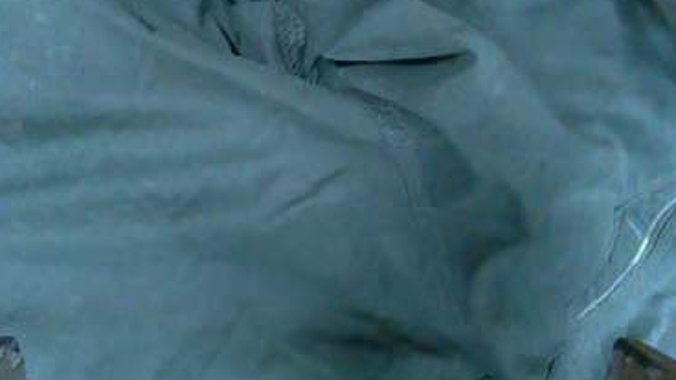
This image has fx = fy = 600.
### In this image, is the cloth located at column 223, row 103 less than 84 mm from the tips of the fingers?
Nope

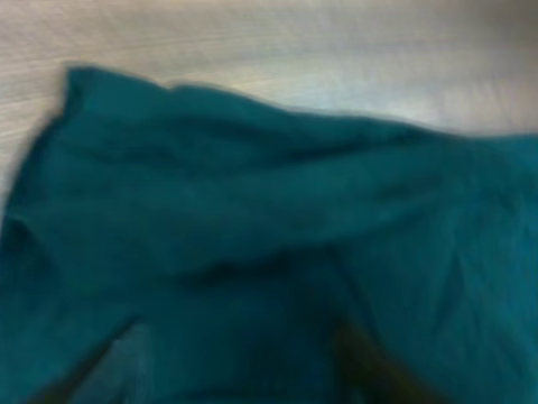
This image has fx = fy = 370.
### In this image, is the cloth located at column 231, row 220 less than 63 mm from the tips of the fingers?
Nope

